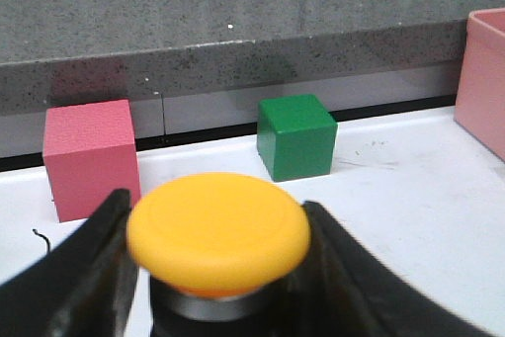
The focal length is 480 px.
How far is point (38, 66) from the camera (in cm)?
35.3
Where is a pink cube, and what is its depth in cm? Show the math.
Location: (89, 154)
Endpoints: (46, 166), (135, 155)
Size in the image = sqrt((135 - 46)^2 + (166 - 155)^2) = 90 px
Physical size: about 5.7 cm
Depth = focal length * physical size / size in the image = 480 * 5.7 / 90 = 30.4 cm
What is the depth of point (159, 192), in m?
0.111
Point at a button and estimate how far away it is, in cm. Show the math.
Location: (214, 233)
Endpoints: (127, 235), (309, 235)
Size in the image = 309 - 127 = 182 px
Physical size: about 3.7 cm
Depth = focal length * physical size / size in the image = 480 * 3.7 / 182 = 9.8 cm
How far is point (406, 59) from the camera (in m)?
0.430
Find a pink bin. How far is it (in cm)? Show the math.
Location: (495, 107)
Endpoints: (495, 9), (495, 153)
Size in the image = 153 - 9 = 144 px
Physical size: about 12.3 cm
Depth = focal length * physical size / size in the image = 480 * 12.3 / 144 = 41.0 cm
